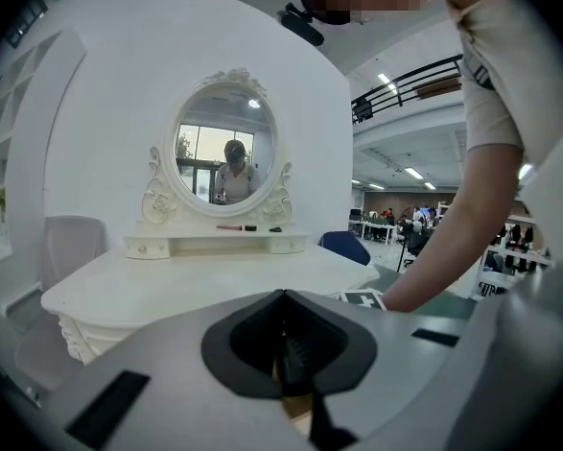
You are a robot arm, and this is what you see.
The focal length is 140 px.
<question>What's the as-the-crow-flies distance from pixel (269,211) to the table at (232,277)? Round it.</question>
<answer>About 37 centimetres</answer>
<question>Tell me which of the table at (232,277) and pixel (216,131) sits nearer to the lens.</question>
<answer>The table at (232,277)</answer>
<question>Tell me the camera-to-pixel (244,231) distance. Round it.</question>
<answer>About 57 centimetres</answer>
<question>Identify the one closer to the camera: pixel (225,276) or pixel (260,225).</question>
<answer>Pixel (225,276)</answer>
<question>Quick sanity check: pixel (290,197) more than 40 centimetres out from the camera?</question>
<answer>Yes</answer>
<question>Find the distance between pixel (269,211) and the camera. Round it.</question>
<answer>About 67 centimetres</answer>
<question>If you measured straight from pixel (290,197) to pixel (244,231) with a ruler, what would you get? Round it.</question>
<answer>About 29 centimetres</answer>
